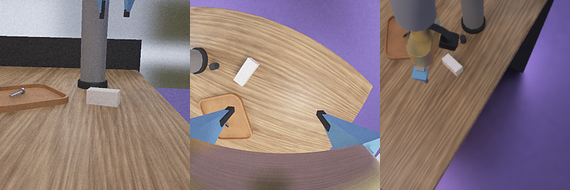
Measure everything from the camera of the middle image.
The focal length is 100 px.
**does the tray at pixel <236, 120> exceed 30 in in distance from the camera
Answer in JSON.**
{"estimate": false}

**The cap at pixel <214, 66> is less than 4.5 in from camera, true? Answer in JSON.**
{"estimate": false}

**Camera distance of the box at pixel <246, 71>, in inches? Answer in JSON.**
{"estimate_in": 9.6}

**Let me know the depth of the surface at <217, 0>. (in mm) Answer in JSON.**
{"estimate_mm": 767}

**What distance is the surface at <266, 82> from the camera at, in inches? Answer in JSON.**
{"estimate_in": 11.4}

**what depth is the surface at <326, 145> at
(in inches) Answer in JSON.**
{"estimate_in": 15.6}

